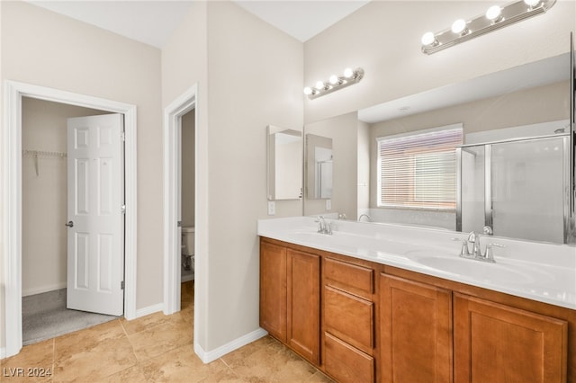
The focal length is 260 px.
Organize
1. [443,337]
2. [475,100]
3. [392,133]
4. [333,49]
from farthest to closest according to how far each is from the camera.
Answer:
[333,49] → [392,133] → [475,100] → [443,337]

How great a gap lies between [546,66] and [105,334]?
11.7ft

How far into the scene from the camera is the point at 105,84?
95.6 inches

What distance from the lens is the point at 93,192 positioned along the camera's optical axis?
261 cm

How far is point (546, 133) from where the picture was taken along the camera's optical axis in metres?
1.30

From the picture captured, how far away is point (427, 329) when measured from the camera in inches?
47.3

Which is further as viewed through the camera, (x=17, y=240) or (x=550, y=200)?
(x=17, y=240)

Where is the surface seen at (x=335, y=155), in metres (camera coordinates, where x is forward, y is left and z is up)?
(2.32, -0.42, 0.32)

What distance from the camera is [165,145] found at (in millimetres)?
2631

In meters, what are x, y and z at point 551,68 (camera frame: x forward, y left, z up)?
(1.30, -1.30, 0.61)

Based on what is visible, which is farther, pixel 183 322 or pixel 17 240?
pixel 183 322

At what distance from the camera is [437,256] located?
148 centimetres

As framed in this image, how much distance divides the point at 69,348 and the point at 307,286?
1955 millimetres

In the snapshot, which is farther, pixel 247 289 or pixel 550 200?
pixel 247 289

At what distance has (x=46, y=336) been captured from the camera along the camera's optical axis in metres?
2.21

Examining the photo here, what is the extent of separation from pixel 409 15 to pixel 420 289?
177 centimetres

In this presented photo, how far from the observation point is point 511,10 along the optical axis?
1376 mm

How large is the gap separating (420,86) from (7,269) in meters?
3.25

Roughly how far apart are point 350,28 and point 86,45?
90.8 inches

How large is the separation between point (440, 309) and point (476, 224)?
65 cm

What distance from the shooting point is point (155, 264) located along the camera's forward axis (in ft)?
8.91

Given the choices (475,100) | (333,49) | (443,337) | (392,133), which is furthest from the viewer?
(333,49)

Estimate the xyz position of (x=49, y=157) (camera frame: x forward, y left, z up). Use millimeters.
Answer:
(2799, 2548, 360)
